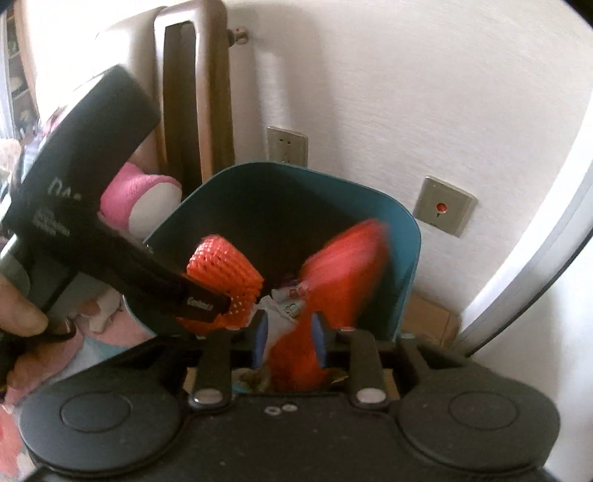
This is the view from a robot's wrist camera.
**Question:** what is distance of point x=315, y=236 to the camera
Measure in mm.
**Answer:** 342 millimeters

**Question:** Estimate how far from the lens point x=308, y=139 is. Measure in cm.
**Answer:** 43.6 centimeters

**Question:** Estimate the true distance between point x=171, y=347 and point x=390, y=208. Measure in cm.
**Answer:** 24.1 centimeters

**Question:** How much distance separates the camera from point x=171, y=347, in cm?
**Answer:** 7.9 centimeters

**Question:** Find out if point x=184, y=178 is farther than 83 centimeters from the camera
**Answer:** no

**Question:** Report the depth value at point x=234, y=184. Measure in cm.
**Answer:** 29.3 centimeters

